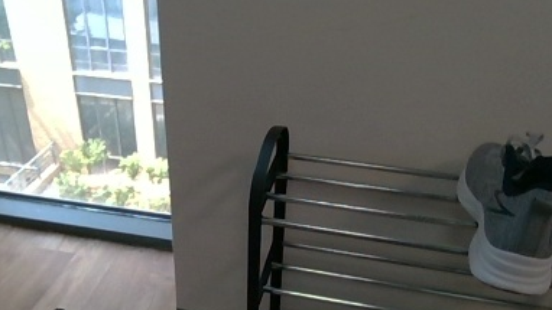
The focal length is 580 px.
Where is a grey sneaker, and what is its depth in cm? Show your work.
Pixel: (507, 183)
Endpoints: (506, 143), (512, 289)
Span in the image = sqrt((512 - 506)^2 + (289 - 143)^2) = 146 px
Real span ≈ 15.4 cm
Depth = focal length * real span / span in the image = 580 * 15.4 / 146 = 61.2 cm
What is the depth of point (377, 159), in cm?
74.7
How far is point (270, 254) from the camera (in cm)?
83.2
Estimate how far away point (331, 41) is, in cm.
69.7
